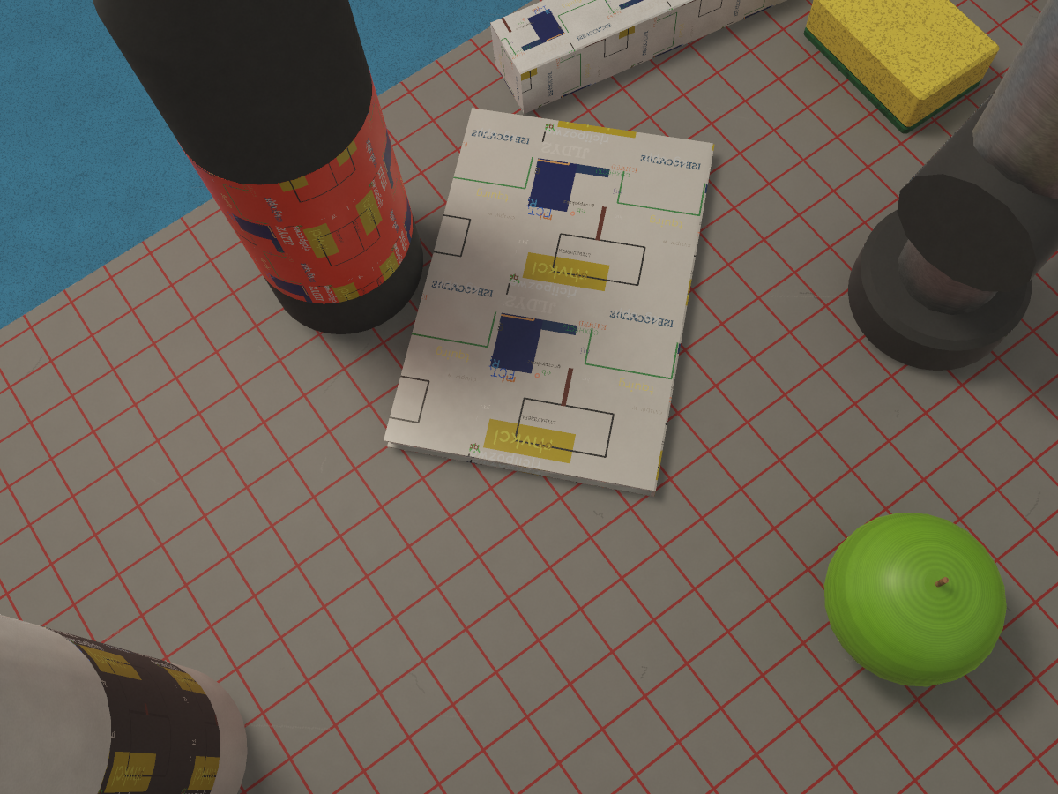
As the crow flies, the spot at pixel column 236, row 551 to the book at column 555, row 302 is 21.5 centimeters.
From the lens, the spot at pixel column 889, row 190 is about 59.1 centimeters away.
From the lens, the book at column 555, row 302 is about 56.3 centimeters away.
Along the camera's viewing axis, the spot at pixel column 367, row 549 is 53.2 centimeters out.
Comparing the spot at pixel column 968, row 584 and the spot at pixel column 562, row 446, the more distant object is the spot at pixel column 562, row 446.
